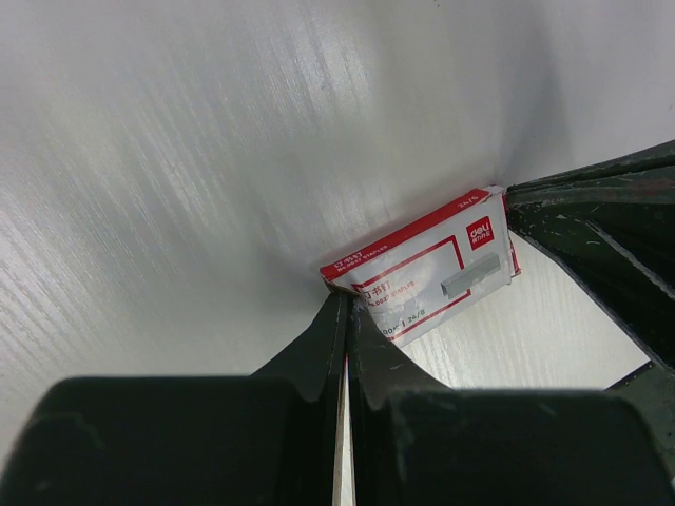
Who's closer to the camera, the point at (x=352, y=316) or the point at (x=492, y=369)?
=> the point at (x=352, y=316)
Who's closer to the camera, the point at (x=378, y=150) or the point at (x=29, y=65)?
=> the point at (x=29, y=65)
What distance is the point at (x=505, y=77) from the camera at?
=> about 14.3 centimetres
